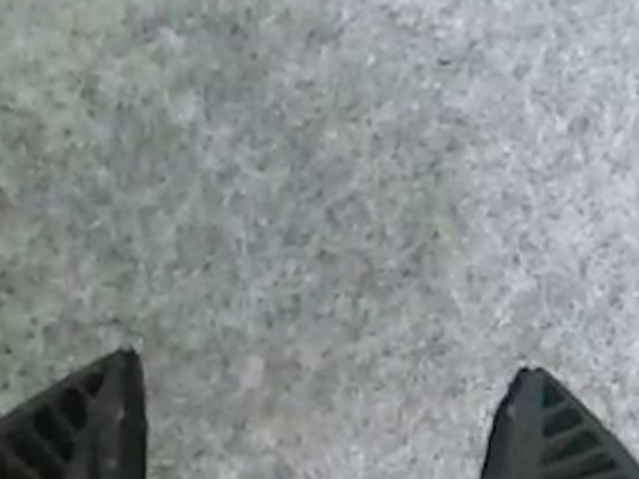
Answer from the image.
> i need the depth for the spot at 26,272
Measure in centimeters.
The depth is 13 centimeters.
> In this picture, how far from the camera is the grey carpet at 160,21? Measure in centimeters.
Estimated at 13 centimeters.
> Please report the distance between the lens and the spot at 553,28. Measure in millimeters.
Estimated at 155 millimeters.
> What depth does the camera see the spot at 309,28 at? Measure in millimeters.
Maybe 141 millimeters.
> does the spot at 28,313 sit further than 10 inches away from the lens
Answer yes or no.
no
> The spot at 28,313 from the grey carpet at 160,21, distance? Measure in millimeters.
That's roughly 41 millimeters.
